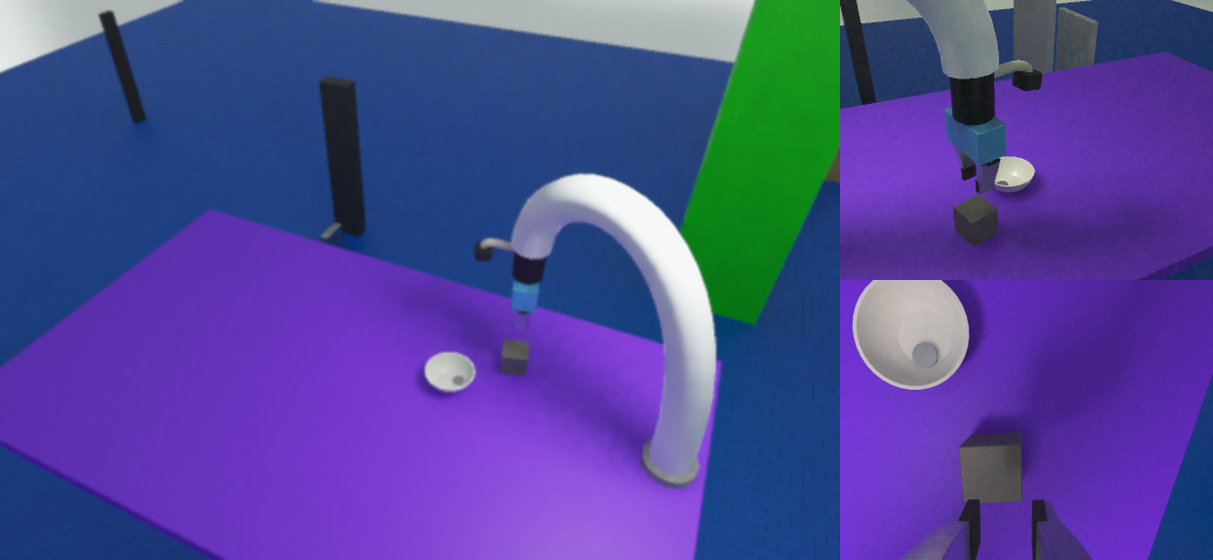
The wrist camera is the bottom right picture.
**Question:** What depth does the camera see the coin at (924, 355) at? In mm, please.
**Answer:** 223

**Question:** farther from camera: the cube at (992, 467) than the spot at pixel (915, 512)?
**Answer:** Nope.

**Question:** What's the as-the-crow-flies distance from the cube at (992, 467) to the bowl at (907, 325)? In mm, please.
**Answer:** 152

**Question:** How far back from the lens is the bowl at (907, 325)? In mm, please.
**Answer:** 223

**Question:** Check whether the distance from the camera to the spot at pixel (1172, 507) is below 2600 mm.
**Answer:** Yep.

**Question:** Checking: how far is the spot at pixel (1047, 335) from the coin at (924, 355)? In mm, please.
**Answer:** 116

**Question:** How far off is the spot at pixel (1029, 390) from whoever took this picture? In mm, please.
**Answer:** 238

